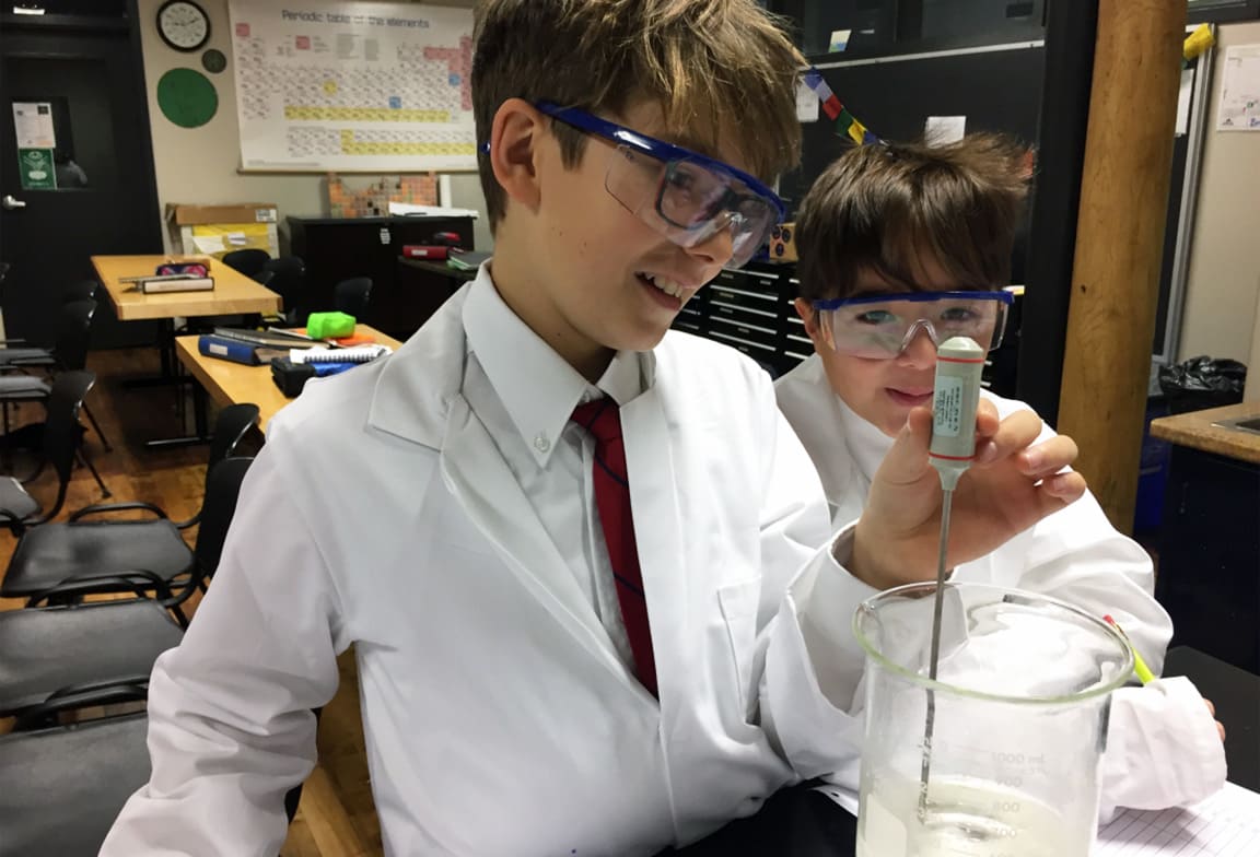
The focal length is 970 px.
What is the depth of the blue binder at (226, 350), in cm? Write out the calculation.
Edges: (198, 349), (263, 363)
Physical span ~ 24.7 cm
Span in the image = sqrt((263 - 198)**2 + (363 - 349)**2) = 66 px
Distance = focal length * physical span / span in the image = 970 * 24.7 / 66 = 363.0 cm
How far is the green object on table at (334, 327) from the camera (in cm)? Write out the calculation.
Edges: (306, 327), (356, 323)
Physical span ~ 19.6 cm
Span in the image = sqrt((356 - 306)**2 + (327 - 323)**2) = 50 px
Distance = focal length * physical span / span in the image = 970 * 19.6 / 50 = 380.2 cm
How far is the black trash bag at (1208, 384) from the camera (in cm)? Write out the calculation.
Edges: (1159, 386), (1247, 371)
Physical span ~ 34.1 cm
Span in the image = sqrt((1247 - 1159)**2 + (386 - 371)**2) = 89 px
Distance = focal length * physical span / span in the image = 970 * 34.1 / 89 = 371.7 cm
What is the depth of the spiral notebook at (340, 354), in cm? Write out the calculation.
Edges: (288, 357), (391, 352)
Physical span ~ 34.4 cm
Span in the image = sqrt((391 - 288)**2 + (357 - 352)**2) = 103 px
Distance = focal length * physical span / span in the image = 970 * 34.4 / 103 = 324.0 cm
